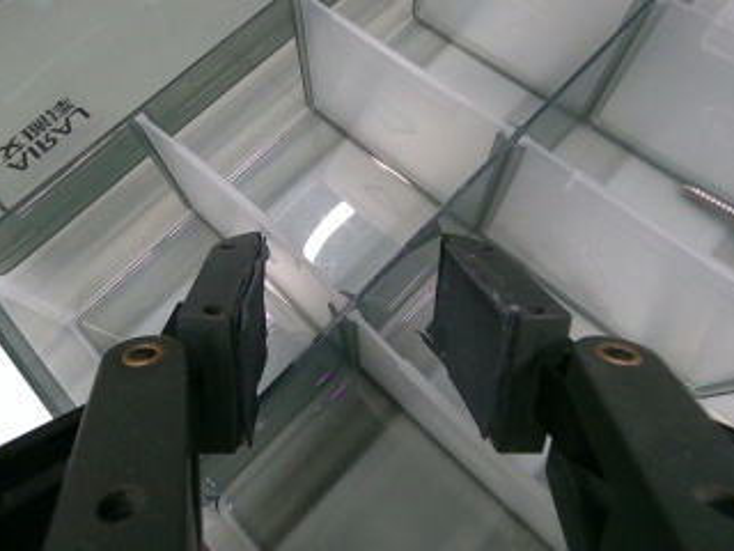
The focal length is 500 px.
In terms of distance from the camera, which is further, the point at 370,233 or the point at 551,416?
the point at 370,233

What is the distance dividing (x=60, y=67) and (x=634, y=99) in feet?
0.584

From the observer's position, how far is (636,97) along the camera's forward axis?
0.437 ft

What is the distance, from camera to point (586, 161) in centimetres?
14.5

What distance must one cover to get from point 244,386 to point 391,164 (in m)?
0.089

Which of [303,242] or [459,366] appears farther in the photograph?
[303,242]

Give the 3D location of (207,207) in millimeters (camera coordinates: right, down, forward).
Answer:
(-42, -18, 128)

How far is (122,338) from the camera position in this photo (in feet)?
0.417

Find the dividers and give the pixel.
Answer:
(223, 212)

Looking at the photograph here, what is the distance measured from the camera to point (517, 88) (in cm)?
15.6

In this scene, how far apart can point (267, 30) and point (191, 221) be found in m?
0.055

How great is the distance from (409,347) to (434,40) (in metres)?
0.101

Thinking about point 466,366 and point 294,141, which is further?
point 294,141

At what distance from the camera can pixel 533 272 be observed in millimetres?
132

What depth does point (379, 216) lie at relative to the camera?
140 millimetres

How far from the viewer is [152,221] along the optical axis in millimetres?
139

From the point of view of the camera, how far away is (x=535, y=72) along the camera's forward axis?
0.492 ft

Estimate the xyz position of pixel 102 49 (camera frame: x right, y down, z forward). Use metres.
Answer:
(-0.092, -0.079, 0.164)
